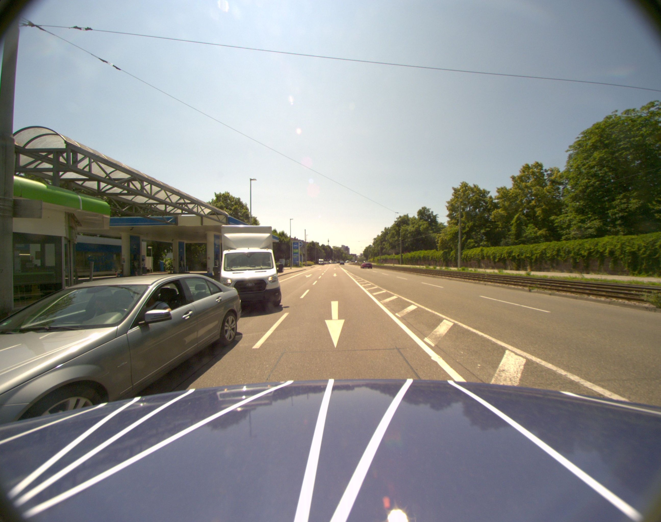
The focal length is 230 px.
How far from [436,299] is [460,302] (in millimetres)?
927

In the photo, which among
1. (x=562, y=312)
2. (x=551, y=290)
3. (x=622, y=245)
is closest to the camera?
(x=562, y=312)

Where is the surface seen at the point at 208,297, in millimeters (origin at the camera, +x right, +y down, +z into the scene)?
(-2283, 628, 4288)

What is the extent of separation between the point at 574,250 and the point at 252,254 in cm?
2684

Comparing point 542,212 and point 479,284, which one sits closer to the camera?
point 479,284

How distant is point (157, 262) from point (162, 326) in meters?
50.1

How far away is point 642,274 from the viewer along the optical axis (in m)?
15.9

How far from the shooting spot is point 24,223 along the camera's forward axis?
20.5 ft

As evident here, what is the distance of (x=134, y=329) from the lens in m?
2.68

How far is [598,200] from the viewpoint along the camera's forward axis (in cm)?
2080

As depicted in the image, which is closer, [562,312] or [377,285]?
[562,312]

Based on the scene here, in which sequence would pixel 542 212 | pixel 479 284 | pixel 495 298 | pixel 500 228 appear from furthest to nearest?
pixel 500 228 > pixel 542 212 > pixel 479 284 > pixel 495 298

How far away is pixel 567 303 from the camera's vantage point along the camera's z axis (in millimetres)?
8472

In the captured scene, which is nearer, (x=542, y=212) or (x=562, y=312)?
(x=562, y=312)

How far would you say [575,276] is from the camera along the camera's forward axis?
18839 mm

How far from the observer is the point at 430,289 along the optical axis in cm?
1262

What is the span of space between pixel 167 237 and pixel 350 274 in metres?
23.5

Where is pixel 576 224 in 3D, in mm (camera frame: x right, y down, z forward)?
(22228, -3586, 21079)

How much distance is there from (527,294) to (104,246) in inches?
1562

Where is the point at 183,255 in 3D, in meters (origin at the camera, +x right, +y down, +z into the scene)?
(-21.16, -1.15, 33.12)

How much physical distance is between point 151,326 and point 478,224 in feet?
145

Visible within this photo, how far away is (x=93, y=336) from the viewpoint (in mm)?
3147

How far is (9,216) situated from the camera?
6138mm
